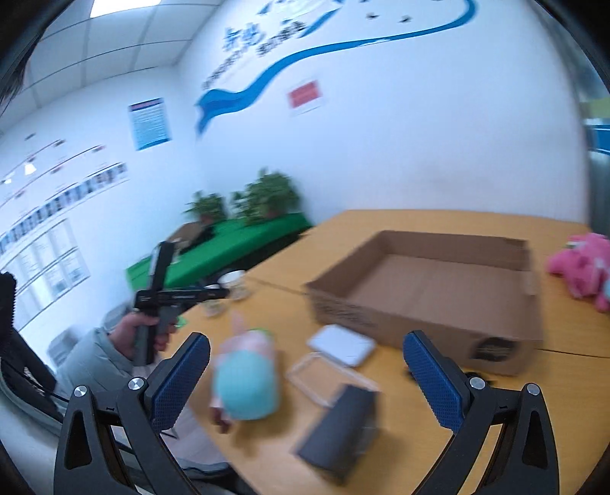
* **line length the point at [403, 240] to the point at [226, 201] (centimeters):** 202.2
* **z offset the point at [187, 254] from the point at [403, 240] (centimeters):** 79.0
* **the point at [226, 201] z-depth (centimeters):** 223.1
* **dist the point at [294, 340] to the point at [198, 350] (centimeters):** 37.9
